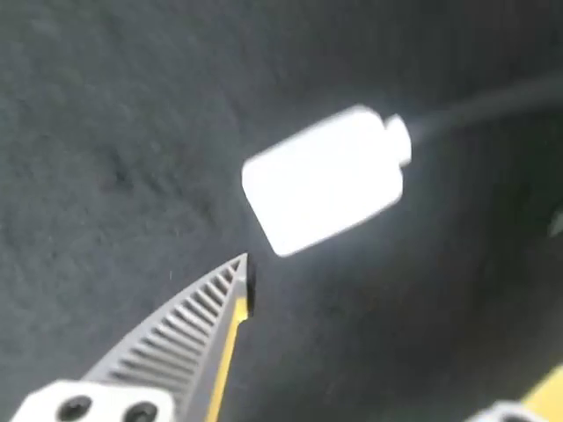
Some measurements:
> What's farther from the viewpoint: the surface at (537, 91) or the surface at (155, 400)?
The surface at (537, 91) is further.
> Let me know the depth of the surface at (60, 270).
Somewhere near 0.167 meters.
> Distance from the surface at (286, 43) to the surface at (160, 404)?
Estimated: 0.111 meters.
> In terms of distance to the camera, which is greater: the surface at (160, 404) or the surface at (97, 83)?
The surface at (97, 83).
> Which is at less depth: the surface at (218, 239) or the surface at (286, 43)?
Looks like the surface at (286, 43).
> The surface at (97, 83) from the surface at (60, 270), distance?
Roughly 0.080 meters.
